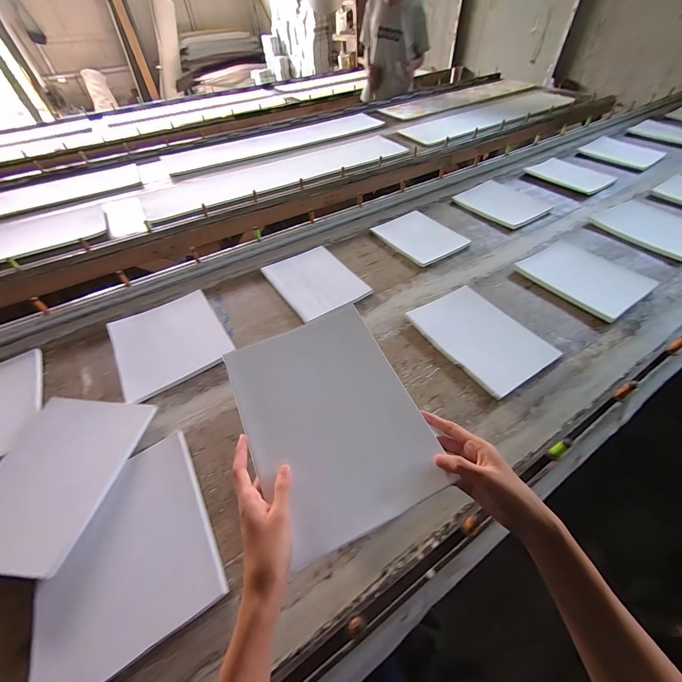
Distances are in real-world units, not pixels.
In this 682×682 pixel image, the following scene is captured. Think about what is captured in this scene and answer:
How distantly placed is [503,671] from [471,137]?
216.1 cm

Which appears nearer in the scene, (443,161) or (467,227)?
(467,227)

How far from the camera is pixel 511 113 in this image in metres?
1.626

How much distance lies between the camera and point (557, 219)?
1.004 metres

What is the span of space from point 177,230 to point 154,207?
10.77 inches

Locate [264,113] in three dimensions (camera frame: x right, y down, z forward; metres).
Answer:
(-0.556, -1.657, 2.212)

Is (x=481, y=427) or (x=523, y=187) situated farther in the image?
(x=523, y=187)

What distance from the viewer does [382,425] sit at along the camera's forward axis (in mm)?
403

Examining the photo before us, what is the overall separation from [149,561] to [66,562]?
0.359ft

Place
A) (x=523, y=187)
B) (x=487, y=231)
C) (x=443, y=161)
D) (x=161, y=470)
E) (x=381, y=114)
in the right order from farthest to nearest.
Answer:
(x=381, y=114), (x=443, y=161), (x=523, y=187), (x=487, y=231), (x=161, y=470)

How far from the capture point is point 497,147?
6.174ft

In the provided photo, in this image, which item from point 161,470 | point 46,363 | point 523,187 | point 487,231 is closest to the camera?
point 161,470

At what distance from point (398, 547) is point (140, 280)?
0.875 meters

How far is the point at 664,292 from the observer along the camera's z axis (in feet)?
2.486

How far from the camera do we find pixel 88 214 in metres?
1.285

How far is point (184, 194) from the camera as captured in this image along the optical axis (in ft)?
4.690

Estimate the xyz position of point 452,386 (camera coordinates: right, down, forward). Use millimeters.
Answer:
(221, 91, 606)

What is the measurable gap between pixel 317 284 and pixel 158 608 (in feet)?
2.216

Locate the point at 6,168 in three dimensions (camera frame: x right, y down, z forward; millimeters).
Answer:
(-1767, -914, 1607)

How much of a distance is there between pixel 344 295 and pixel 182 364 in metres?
0.408

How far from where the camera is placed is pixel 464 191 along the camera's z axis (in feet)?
3.601

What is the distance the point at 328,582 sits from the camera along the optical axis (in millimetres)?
412

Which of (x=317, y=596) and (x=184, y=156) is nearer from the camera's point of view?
(x=317, y=596)
